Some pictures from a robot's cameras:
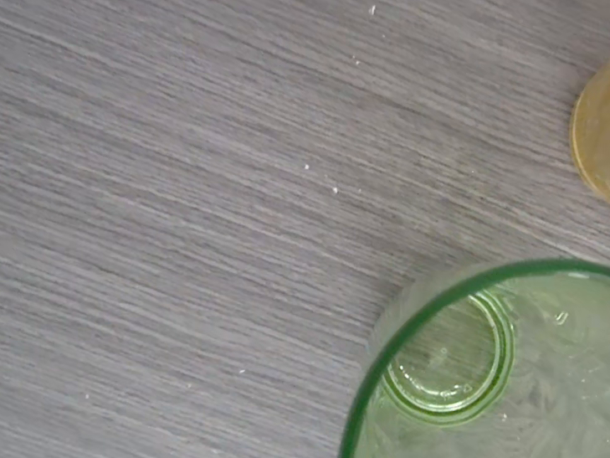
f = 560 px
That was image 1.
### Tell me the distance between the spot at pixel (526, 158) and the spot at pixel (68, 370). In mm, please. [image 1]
~216 mm

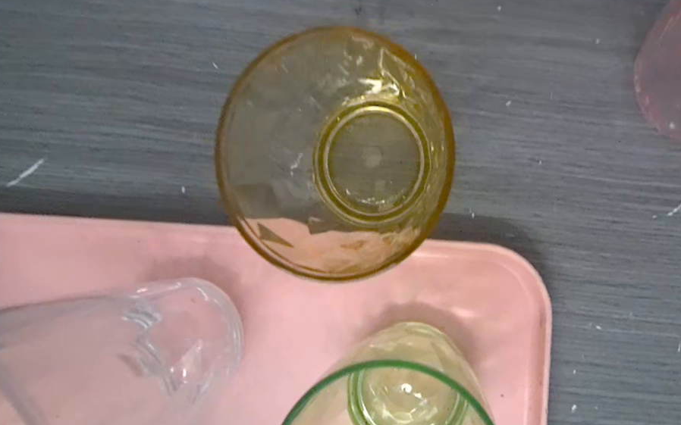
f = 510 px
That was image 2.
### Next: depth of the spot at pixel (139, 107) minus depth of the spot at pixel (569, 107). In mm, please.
Approximately 54 mm.

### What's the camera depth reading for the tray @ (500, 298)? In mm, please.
255 mm or so.

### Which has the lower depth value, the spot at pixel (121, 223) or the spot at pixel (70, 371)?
The spot at pixel (70, 371), by the look of it.

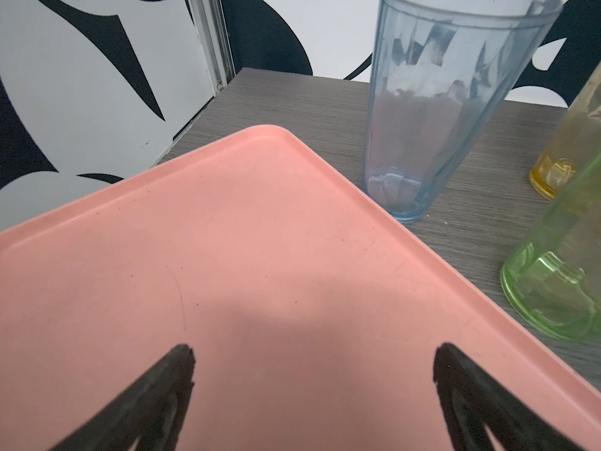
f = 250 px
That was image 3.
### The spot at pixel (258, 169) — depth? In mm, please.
Somewhere near 253 mm.

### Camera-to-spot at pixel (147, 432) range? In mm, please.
Depth: 81 mm.

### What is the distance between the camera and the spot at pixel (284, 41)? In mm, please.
389 mm, roughly.

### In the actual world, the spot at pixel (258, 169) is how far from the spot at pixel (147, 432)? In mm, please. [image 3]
Estimated: 205 mm.

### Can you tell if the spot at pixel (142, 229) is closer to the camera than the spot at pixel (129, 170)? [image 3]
Yes.

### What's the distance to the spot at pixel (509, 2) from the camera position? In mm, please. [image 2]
Somewhere near 246 mm.

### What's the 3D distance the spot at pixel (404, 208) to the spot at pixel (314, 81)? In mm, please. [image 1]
Looks like 64 mm.

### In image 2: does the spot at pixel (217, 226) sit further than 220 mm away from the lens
Yes.

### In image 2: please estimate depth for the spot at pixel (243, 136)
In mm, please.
It's about 195 mm away.

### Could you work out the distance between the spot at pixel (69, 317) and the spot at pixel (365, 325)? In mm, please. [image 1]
Close to 125 mm.

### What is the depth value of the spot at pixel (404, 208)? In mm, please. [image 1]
Close to 243 mm.

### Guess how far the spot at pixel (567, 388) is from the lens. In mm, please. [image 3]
That's 140 mm.

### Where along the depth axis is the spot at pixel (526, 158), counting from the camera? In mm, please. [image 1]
About 239 mm.

